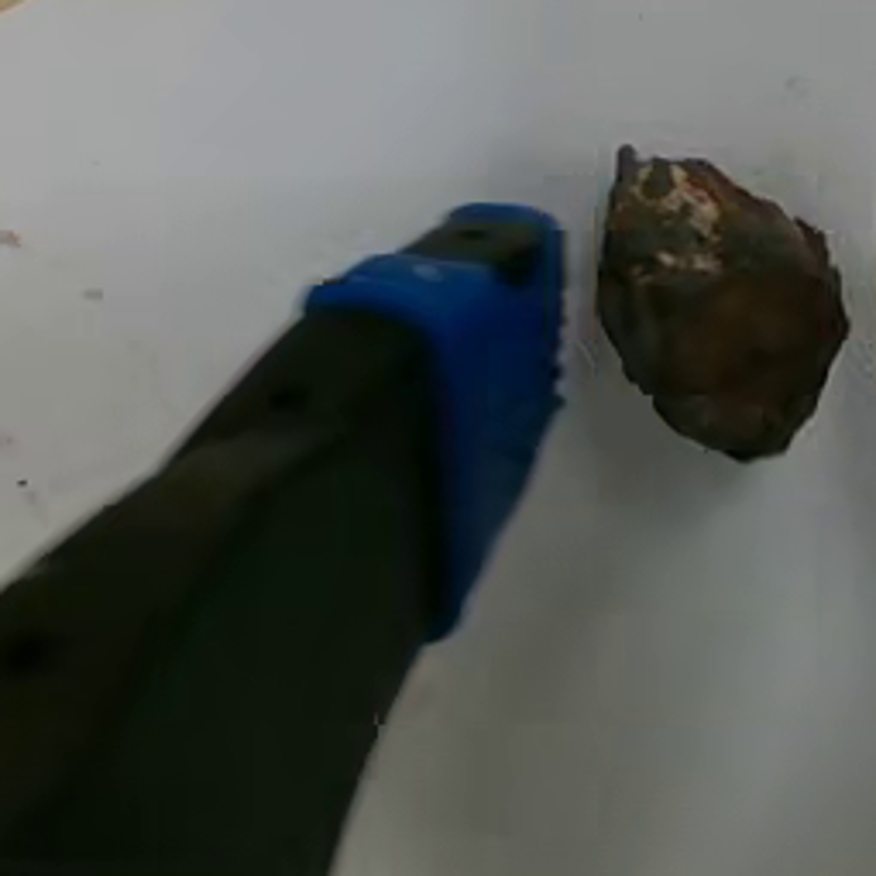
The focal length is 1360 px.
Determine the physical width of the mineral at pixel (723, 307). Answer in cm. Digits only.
2.4
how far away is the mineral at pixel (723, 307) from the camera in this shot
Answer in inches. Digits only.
4.7
